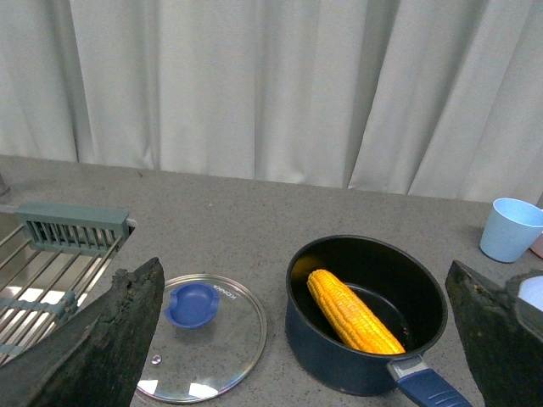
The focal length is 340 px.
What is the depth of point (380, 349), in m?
0.319
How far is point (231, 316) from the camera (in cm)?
41.9
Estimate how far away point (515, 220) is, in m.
0.547
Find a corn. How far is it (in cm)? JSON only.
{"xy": [359, 328], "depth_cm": 34.3}
